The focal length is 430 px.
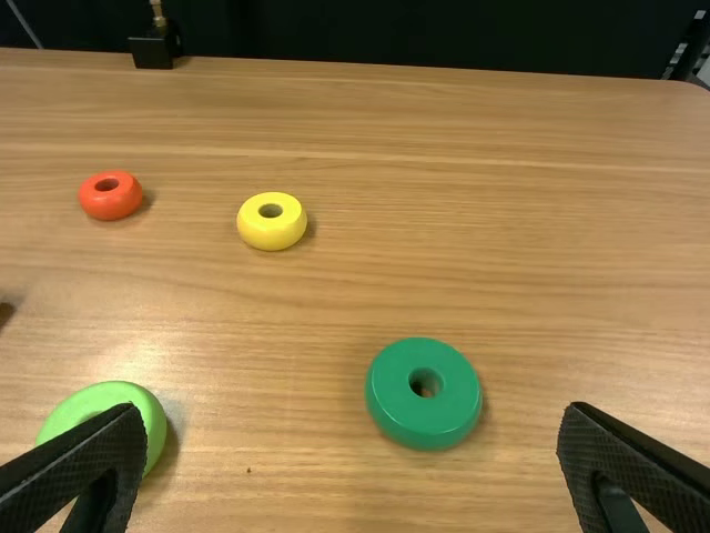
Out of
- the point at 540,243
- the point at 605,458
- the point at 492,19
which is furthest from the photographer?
the point at 492,19

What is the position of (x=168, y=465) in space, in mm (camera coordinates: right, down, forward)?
(-83, 91, 197)

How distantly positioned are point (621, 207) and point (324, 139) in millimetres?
266

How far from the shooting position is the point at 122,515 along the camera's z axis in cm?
8.7

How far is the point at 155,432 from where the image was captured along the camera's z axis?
19.1 centimetres

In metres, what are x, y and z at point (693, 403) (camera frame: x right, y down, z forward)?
(0.187, 0.073, 0.230)

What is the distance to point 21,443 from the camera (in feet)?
0.660

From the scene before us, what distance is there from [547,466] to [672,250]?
0.706ft

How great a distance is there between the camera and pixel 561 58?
24.53 inches

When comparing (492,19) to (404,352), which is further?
(492,19)

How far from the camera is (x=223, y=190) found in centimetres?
34.9

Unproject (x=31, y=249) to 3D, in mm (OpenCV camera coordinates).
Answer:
(-218, -13, 293)

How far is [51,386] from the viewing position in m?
0.222

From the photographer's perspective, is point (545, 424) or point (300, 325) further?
point (300, 325)

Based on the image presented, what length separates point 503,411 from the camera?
22.3 centimetres

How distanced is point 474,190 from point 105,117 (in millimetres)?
367

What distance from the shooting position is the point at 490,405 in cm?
22.5

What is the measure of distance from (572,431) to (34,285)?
1.004ft

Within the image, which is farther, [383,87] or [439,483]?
[383,87]

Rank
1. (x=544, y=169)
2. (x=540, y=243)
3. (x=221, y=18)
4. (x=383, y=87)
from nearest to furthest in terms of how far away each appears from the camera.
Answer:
(x=540, y=243)
(x=544, y=169)
(x=383, y=87)
(x=221, y=18)

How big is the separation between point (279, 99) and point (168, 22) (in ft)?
0.660

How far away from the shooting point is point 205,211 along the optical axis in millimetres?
329

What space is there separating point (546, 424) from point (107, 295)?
263 millimetres
